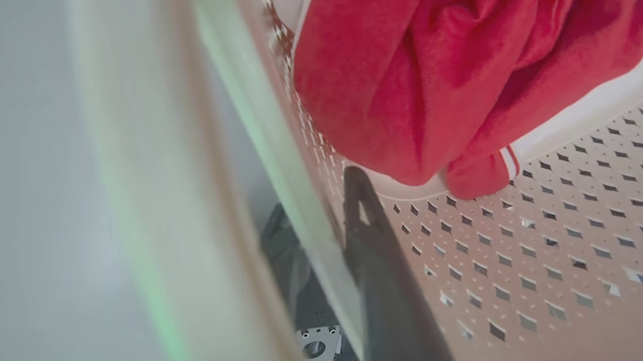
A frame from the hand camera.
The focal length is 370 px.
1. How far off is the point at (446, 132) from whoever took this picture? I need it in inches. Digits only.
6.5
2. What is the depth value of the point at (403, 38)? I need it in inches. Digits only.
6.0
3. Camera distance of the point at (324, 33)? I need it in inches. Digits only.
6.0
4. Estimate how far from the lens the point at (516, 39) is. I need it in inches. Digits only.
5.6
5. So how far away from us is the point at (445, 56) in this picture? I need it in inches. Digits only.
5.9
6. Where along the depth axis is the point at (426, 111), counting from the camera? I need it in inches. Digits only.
6.3
